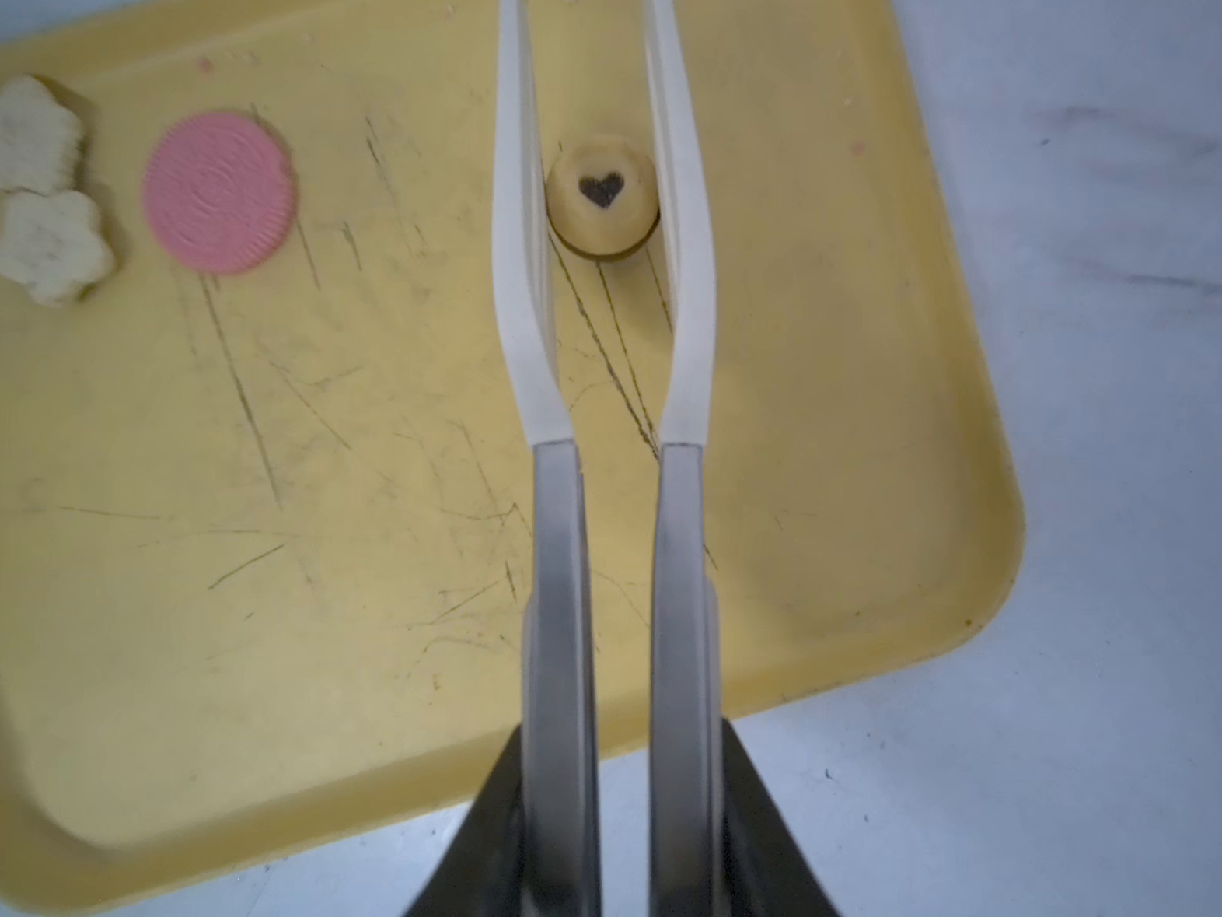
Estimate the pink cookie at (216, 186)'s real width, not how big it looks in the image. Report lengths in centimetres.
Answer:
Approx. 4.3 centimetres
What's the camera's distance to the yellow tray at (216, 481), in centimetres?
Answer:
Approx. 15.0 centimetres
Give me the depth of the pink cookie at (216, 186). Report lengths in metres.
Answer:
Approx. 0.148 metres
